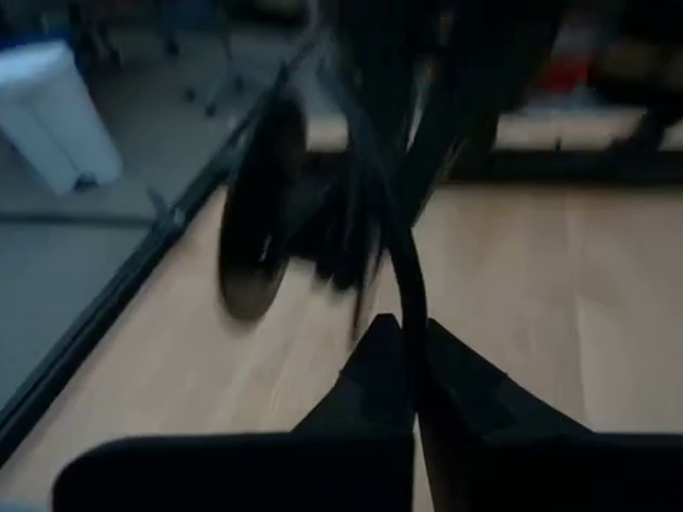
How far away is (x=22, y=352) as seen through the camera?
5.417 ft

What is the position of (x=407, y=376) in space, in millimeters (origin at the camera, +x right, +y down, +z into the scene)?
(11, 20, 75)

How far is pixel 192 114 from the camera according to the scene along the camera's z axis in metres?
2.895

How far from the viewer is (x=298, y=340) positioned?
1.493 feet

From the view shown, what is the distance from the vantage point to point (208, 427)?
0.401 m

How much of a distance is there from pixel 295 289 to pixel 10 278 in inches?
77.76

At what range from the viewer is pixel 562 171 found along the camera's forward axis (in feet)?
1.762

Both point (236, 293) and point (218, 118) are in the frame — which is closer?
point (236, 293)

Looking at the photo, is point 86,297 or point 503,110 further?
point 86,297

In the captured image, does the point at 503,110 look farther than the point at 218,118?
No

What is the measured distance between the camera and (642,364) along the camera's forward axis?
363 millimetres

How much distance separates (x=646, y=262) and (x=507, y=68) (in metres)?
0.398

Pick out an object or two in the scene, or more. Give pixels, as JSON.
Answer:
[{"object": "cord", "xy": [403, 285]}]

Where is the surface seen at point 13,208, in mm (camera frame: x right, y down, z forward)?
(-1651, -240, 2413)

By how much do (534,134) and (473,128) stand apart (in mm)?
529

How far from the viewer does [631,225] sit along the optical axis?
0.479 m

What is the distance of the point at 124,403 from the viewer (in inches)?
17.24

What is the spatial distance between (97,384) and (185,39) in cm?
423.6
